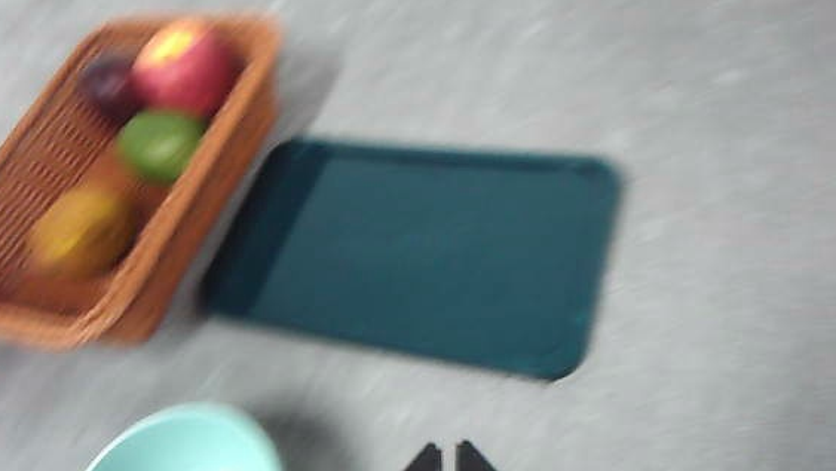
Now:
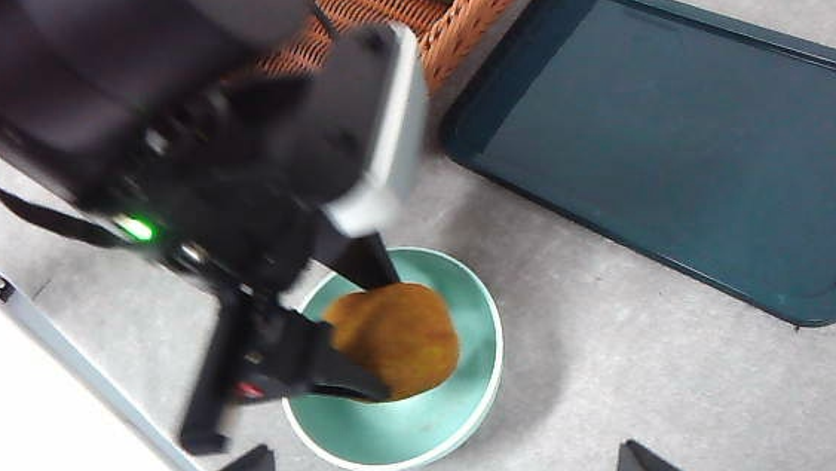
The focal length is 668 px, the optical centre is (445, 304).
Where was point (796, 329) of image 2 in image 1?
[548, 383]
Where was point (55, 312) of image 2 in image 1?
out of view
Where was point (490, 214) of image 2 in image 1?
[267, 357]
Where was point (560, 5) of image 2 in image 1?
[292, 163]
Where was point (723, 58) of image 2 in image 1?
[435, 176]
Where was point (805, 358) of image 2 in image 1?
[561, 407]
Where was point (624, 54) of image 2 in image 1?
[354, 191]
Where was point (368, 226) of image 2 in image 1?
moved
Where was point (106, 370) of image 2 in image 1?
out of view
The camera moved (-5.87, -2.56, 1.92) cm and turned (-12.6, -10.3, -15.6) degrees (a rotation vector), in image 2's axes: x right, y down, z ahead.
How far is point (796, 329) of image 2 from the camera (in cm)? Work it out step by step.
In image 1: (548, 383)
Lens distortion: small
Corrected for the turn = (548, 383) rotated by (12.6, 10.3, 15.6) degrees = (668, 280)
Disparity in x = 668 - 796 = -128 px
Pixels from centre = 668 - 445 = 223 px
Depth = (focal length × move right - pixels from centre × move ahead) / disparity = (668 × (-5.87) - 223 × 1.92) / (-128) = (-3921.16 - 428.16) / (-128) = -4349.32 / (-128) = 34.0 cm
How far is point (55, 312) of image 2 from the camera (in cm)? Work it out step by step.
In image 1: out of view, so can't triangulate
Depth by eye ≈ 48.7 cm
